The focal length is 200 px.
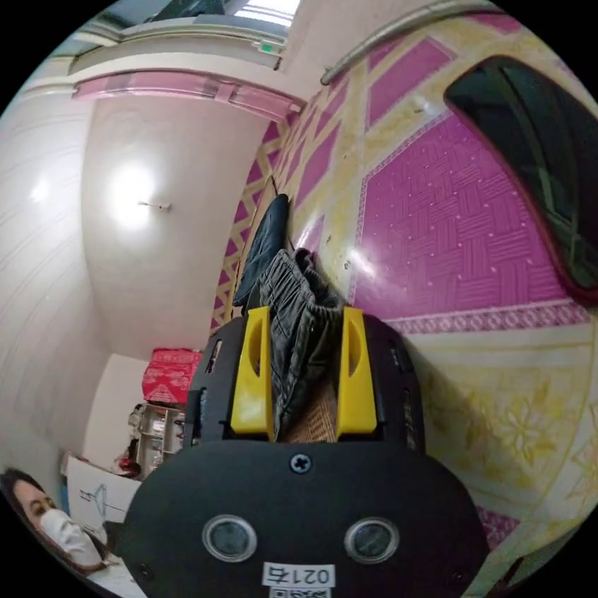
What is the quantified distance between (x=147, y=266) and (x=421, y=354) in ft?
8.195

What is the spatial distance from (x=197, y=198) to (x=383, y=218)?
1876 mm

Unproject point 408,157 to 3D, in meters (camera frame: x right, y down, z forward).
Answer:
(0.092, -0.122, 0.131)

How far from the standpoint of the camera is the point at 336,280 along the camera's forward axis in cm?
20.5

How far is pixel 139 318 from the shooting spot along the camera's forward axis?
88.86 inches

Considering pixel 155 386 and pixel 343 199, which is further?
pixel 155 386

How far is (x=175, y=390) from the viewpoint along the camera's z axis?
2.297 meters

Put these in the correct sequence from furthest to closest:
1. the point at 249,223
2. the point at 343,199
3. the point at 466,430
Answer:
the point at 249,223 > the point at 343,199 > the point at 466,430

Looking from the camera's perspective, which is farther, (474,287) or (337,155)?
(337,155)

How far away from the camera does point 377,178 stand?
0.171m

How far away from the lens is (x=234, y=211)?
1660mm

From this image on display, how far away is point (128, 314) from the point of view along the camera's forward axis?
2.181m

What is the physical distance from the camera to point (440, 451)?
0.067 meters

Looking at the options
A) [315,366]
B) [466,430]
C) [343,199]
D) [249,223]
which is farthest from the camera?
[249,223]

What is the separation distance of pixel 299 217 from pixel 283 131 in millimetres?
1473

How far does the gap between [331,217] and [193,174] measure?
176.6 centimetres

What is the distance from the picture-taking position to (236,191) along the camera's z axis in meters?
1.550

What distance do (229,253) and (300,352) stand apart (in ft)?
6.387

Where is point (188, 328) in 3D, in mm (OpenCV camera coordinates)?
(-1515, 384, 2490)

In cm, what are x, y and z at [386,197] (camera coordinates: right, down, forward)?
(7.7, -9.1, 15.6)

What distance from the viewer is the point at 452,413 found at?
71 mm

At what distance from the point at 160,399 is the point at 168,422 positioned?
1.188ft

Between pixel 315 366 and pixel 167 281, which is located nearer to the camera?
pixel 315 366
